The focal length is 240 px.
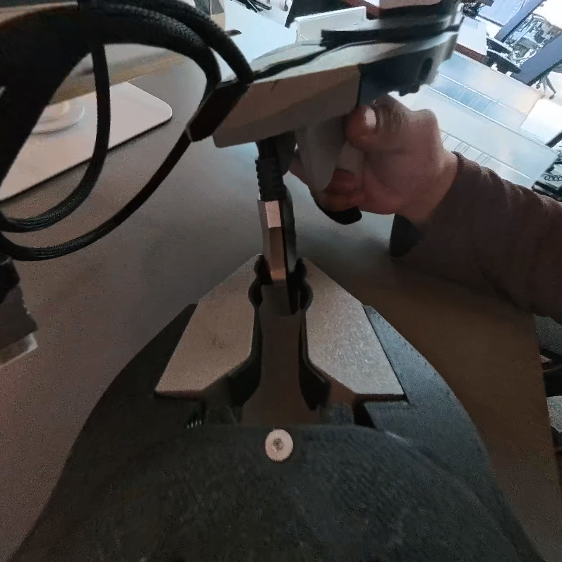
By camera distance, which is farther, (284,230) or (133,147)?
(133,147)

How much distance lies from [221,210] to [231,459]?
0.21 metres

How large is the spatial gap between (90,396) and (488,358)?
0.975ft

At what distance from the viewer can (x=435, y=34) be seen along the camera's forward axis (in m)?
0.12

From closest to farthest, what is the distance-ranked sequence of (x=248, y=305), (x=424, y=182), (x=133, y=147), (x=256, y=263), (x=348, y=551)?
(x=348, y=551), (x=248, y=305), (x=256, y=263), (x=424, y=182), (x=133, y=147)

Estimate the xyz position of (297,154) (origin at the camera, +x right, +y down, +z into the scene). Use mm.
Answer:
(11, -85, 160)

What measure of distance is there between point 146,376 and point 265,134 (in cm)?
9.8

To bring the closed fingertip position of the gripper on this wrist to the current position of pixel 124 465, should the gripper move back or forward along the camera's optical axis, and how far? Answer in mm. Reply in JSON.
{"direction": "back", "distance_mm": 106}

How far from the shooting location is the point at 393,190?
186 mm

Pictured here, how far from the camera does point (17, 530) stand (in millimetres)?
104

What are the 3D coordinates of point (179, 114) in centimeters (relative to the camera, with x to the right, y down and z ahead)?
(-12.4, -20.5, 28.9)

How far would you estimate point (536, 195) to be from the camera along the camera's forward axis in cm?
20.0

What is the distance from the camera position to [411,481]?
4.5 centimetres

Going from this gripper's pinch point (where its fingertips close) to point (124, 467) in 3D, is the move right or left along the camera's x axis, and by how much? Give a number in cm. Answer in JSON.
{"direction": "left", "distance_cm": 3.1}

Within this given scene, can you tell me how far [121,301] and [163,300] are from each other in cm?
2.7

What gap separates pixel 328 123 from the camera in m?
0.12

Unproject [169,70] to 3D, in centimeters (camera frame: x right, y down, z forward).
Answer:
(-15.9, -30.0, 33.7)

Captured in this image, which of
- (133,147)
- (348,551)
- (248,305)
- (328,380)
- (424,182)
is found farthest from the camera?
(133,147)

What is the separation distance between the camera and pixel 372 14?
3.769 ft

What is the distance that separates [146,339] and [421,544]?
0.16 m

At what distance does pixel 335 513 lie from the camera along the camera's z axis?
4.1cm

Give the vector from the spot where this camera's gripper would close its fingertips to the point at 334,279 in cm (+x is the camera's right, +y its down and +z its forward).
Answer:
(4.9, 1.4, 6.1)

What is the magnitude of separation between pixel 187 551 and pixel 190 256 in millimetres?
178

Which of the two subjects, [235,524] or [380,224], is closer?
[235,524]

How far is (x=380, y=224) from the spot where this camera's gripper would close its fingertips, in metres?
0.17

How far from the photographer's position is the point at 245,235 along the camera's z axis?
0.22 metres

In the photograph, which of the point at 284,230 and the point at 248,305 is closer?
the point at 248,305
